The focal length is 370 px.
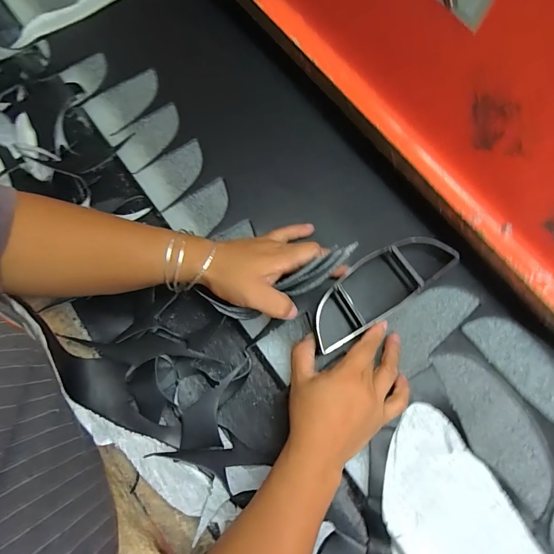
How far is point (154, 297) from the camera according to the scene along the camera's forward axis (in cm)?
43.3

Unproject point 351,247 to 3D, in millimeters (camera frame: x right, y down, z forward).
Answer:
(70, -28, 351)

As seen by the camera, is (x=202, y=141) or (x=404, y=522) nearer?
(x=404, y=522)

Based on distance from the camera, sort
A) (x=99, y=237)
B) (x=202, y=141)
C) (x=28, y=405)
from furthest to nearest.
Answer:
1. (x=202, y=141)
2. (x=99, y=237)
3. (x=28, y=405)

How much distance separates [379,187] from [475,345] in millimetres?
223

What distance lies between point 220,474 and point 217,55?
550 millimetres

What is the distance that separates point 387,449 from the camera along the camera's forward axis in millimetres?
381

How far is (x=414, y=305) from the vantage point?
1.381 ft

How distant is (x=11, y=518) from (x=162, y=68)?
56.6 cm

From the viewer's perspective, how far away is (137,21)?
20.92 inches

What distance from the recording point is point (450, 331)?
41.9cm

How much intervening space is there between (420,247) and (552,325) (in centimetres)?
15.1

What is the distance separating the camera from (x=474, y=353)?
0.414 meters

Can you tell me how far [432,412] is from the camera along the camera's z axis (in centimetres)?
39.2

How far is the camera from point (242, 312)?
38.7cm

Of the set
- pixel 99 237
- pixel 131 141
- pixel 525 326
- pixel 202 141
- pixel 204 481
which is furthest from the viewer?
pixel 202 141

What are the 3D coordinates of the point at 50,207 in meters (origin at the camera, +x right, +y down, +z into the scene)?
(-0.205, -0.063, 0.339)

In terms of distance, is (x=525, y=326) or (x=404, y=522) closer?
(x=404, y=522)

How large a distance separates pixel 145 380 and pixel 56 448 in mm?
158

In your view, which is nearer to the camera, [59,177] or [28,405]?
[28,405]

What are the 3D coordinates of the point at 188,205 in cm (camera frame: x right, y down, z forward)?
(-10.6, -8.5, 44.5)

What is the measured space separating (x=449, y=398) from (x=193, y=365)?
11.08 inches

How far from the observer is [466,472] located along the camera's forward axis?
1.220 feet
